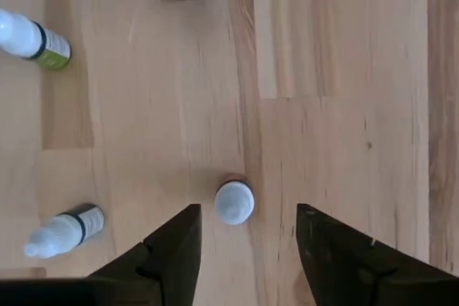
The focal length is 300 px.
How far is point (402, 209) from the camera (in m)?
0.159
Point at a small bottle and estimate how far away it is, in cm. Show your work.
Position in the image: (32, 42)
Opposite edges: (11, 54), (29, 19)
Size in pixels = √((29 − 11)² + (54 − 19)²) = 39 px
Actual size ≈ 1.8 cm
Depth = focal length × actual size ÷ size in pixels = 300 × 1.8 ÷ 39 = 13.8 cm
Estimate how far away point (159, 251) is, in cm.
6.9
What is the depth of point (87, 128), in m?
0.166
